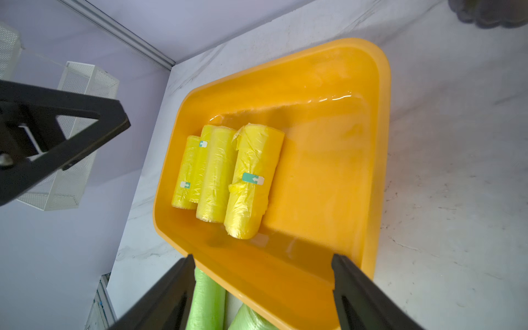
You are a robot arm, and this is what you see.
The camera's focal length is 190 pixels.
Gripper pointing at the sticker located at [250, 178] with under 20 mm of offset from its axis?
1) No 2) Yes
1) No

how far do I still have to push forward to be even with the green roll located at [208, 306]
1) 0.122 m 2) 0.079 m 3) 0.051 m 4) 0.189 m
2) 0.079 m

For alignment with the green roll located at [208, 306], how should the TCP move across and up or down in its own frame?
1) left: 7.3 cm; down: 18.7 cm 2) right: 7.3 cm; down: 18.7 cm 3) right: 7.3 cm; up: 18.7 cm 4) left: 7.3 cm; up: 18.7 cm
1) left: 7.3 cm; down: 18.7 cm

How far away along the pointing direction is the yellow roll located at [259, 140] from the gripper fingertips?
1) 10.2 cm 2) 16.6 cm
2) 16.6 cm

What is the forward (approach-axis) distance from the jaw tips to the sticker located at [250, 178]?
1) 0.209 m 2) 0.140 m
2) 0.140 m

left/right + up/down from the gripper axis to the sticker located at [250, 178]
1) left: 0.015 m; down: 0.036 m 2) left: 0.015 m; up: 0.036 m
1) left: 0.015 m; down: 0.036 m

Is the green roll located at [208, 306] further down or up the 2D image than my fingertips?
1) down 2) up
1) down

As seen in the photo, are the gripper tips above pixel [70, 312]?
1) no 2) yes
2) yes

